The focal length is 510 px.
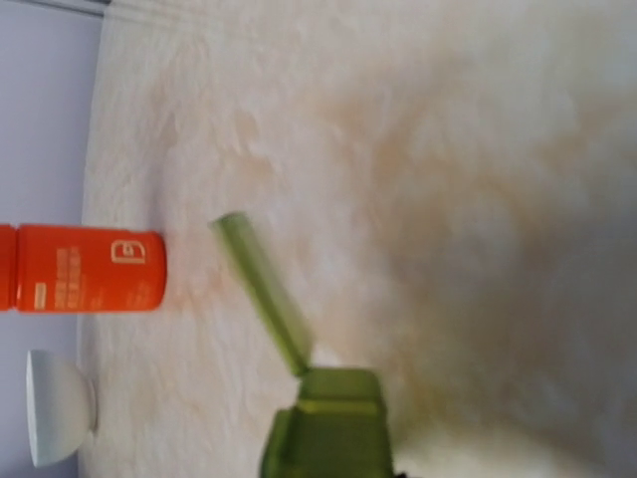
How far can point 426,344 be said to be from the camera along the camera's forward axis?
130mm

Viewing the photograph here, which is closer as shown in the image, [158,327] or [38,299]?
[38,299]

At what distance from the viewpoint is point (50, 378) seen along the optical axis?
44.8 centimetres

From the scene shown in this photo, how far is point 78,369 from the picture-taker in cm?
48.7

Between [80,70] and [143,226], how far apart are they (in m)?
0.384

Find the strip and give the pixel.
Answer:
[264, 291]

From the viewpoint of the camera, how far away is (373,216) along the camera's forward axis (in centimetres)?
15.0

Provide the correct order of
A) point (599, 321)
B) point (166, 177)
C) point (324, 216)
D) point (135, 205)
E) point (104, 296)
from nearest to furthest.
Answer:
point (599, 321)
point (324, 216)
point (104, 296)
point (166, 177)
point (135, 205)

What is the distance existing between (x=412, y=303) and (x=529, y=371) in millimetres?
39

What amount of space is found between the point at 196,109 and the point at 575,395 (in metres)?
0.242

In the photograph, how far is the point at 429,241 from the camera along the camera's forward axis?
131mm

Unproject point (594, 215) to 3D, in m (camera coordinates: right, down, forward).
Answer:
(0.056, -0.005, 0.094)

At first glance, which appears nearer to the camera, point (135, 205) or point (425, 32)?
point (425, 32)

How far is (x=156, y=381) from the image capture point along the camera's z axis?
315mm

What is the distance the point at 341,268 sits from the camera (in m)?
0.161

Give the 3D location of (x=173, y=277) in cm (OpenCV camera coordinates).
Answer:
(-8.3, 2.2, 29.3)

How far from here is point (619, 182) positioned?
0.294 feet

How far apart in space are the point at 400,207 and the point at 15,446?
0.684 metres
